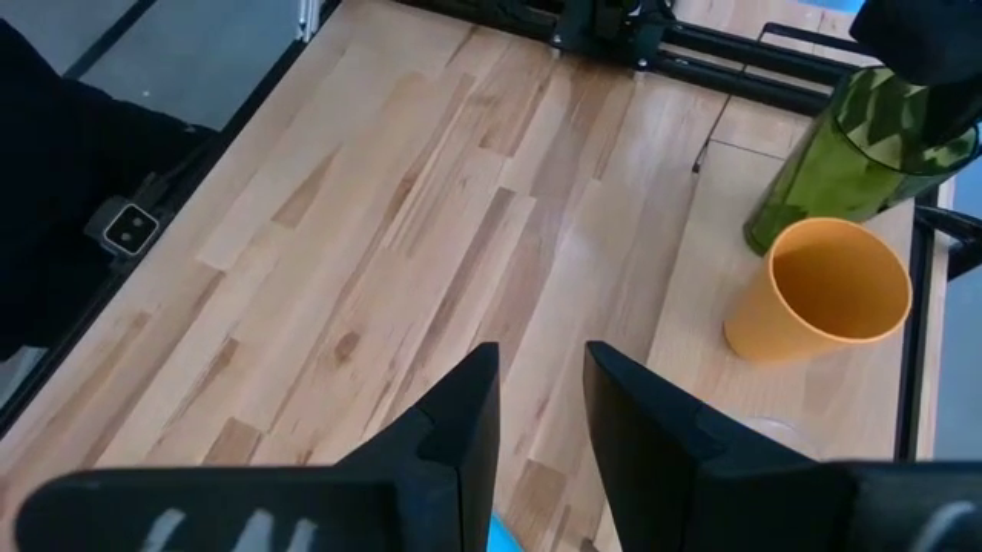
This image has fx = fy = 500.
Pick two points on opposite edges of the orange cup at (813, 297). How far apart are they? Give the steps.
Real size ≈ 8.7 cm
Edges: (793, 222), (829, 352)
Size in the image = sqrt((829 - 793)^2 + (352 - 222)^2) = 135 px
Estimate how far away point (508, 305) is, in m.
0.49
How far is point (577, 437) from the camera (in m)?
0.44
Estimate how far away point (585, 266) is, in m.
0.51
